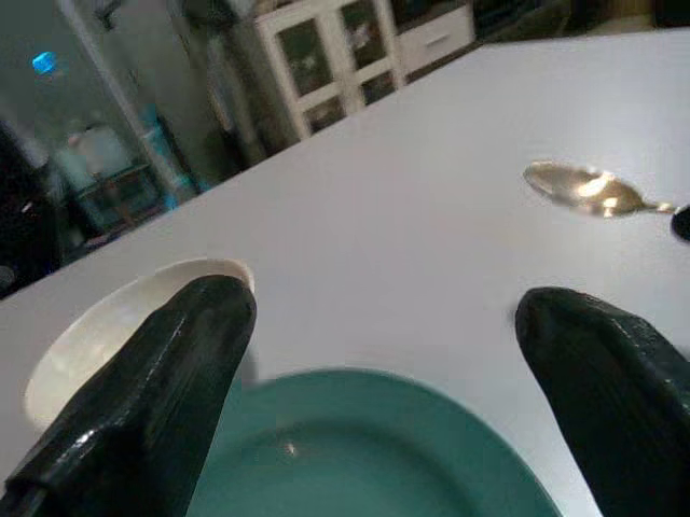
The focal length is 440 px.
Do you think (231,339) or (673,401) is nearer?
(673,401)

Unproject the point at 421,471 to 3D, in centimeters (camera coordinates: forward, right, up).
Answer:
(17.9, 3.0, -8.7)

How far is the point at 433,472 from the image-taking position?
176 mm

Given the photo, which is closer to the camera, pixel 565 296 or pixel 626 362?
pixel 626 362

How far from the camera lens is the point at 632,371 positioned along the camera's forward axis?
0.211 feet

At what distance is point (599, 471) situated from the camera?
74 millimetres

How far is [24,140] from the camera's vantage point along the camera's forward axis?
38.64 inches

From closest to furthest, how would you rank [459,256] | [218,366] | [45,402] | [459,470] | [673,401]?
[673,401] < [218,366] < [459,470] < [45,402] < [459,256]

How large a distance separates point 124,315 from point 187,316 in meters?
0.275

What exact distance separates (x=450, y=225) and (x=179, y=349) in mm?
316

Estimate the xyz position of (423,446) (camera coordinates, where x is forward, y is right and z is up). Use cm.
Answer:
(18.3, 3.2, -7.8)

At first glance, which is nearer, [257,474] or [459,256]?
[257,474]

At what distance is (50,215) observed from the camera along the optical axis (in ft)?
2.873

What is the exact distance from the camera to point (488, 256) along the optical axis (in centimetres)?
31.3

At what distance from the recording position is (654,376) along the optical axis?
6.2 cm

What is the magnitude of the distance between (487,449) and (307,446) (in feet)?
0.277

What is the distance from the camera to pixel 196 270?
0.312 m

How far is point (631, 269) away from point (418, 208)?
0.184 m

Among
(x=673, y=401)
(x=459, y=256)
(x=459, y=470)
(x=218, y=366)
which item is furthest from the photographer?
(x=459, y=256)

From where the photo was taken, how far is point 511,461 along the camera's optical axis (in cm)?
15.9

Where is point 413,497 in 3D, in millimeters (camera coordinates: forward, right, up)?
(176, 27, -96)

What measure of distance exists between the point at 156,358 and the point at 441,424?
146 millimetres

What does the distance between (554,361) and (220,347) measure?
0.066 metres
